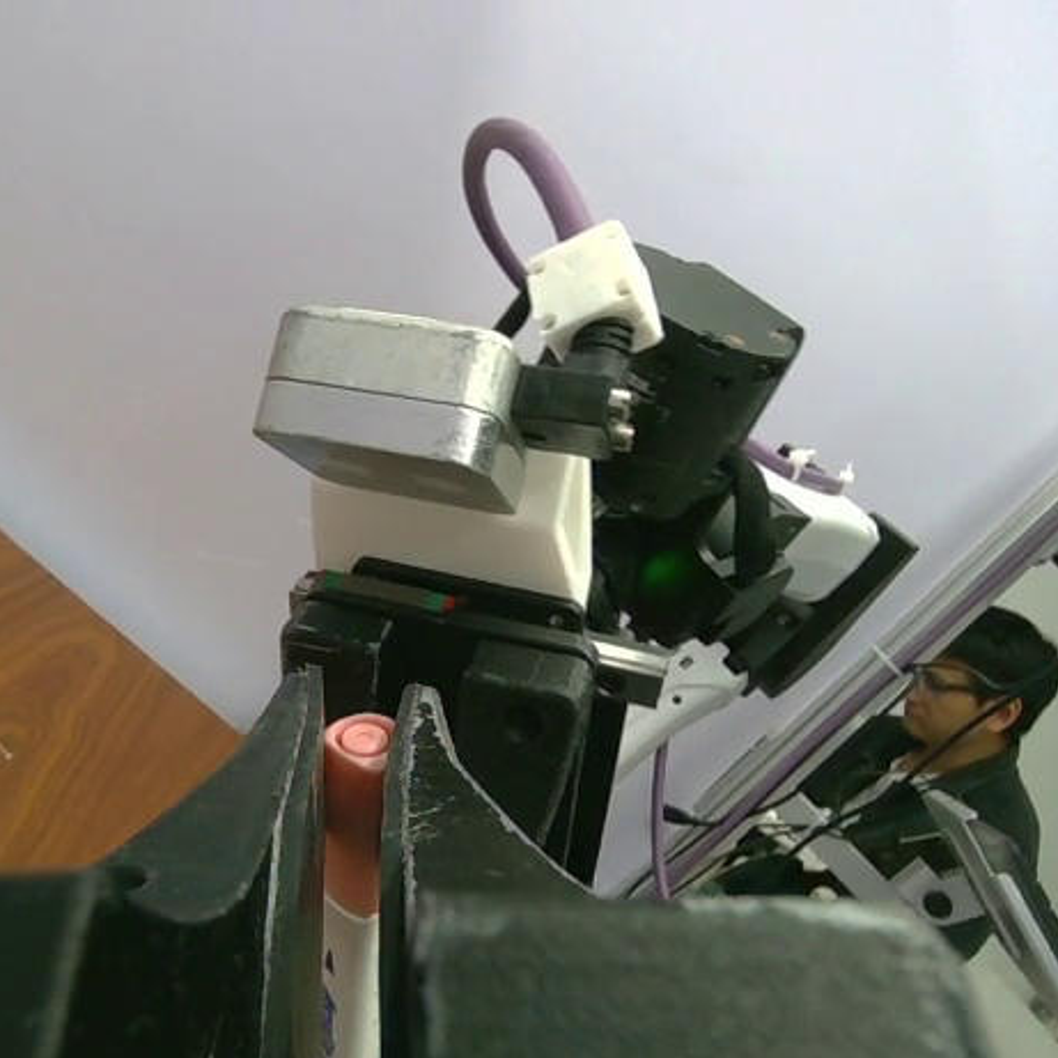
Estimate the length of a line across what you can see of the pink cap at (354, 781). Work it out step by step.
True span ≈ 2.8 cm
Edge pixels: (343, 906), (360, 714)
Span in pixels = √((360 − 343)² + (906 − 714)²) = 193 px
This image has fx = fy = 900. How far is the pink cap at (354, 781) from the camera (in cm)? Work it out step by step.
Depth = focal length × true span ÷ span in pixels = 900 × 2.8 ÷ 193 = 13.1 cm
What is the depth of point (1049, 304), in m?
0.70
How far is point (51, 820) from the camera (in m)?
0.53
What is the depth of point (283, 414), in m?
0.15
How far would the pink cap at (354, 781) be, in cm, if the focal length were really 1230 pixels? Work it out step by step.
Depth = focal length × true span ÷ span in pixels = 1230 × 2.8 ÷ 193 = 17.8 cm
